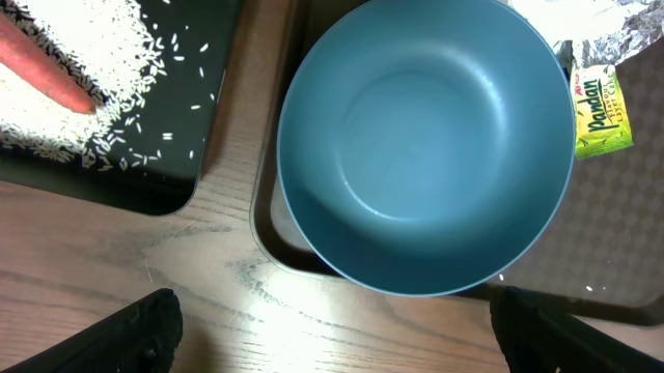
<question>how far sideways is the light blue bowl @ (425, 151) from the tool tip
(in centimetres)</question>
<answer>Approximately 7.4 cm right.</answer>
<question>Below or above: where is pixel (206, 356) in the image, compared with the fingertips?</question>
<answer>Pixel (206, 356) appears below the fingertips in the image.</answer>
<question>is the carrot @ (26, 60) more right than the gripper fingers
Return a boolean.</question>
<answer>false</answer>
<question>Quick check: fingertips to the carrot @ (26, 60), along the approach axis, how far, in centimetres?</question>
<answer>I'd say 15.2 cm.</answer>
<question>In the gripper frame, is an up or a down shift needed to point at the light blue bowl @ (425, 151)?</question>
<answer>Move down.</answer>
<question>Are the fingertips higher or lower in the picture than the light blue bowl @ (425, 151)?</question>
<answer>The fingertips are lower in the picture.</answer>
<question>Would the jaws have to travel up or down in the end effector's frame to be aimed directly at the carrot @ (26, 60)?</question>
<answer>Go up.</answer>
